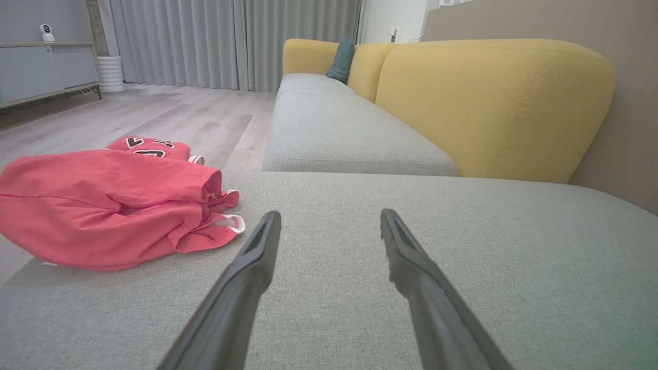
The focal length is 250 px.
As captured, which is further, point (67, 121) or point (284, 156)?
point (67, 121)

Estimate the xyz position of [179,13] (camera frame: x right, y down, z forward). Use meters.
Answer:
(-1.821, -2.233, 2.954)

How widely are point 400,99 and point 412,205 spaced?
3.349 feet

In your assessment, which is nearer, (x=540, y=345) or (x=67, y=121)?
(x=540, y=345)

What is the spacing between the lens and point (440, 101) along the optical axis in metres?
0.903

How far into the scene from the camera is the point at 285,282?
0.244 meters

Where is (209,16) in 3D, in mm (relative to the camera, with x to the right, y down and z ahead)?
(-1468, -2221, 3014)

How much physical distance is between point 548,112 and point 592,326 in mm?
574

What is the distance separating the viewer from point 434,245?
30.5cm

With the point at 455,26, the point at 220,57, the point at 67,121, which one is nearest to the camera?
the point at 455,26

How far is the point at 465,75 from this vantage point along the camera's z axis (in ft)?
2.556

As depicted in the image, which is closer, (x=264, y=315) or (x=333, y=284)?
(x=264, y=315)

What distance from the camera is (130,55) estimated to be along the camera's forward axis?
3.085 metres

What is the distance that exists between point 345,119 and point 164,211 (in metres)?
0.716

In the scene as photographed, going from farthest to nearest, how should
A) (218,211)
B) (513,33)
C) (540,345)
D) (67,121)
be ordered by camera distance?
(67,121) → (513,33) → (218,211) → (540,345)

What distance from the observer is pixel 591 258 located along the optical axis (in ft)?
1.020

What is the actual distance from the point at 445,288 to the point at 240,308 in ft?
0.180

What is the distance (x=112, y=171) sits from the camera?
10.39 inches

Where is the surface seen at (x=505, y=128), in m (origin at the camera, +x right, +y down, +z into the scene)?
(0.456, -0.177, 0.640)

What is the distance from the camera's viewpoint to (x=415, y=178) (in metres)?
0.510

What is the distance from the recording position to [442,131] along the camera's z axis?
0.876 meters

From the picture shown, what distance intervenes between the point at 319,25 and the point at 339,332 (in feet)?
12.619

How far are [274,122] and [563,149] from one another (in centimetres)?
90.5
